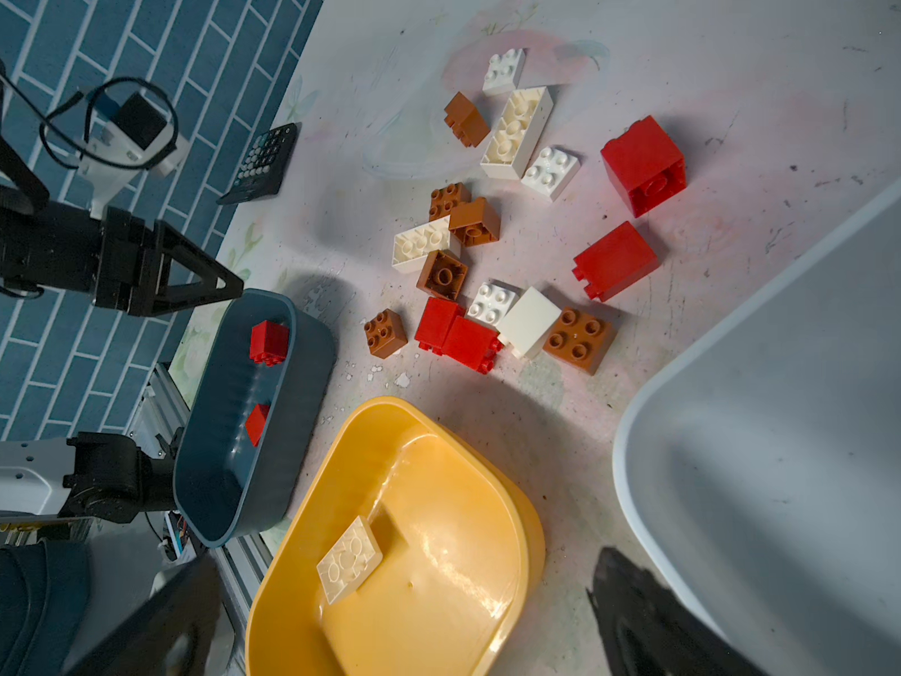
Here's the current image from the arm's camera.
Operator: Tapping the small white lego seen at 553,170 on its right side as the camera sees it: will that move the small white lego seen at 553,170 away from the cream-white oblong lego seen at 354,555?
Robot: no
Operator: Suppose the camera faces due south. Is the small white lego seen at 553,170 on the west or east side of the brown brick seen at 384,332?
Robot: west
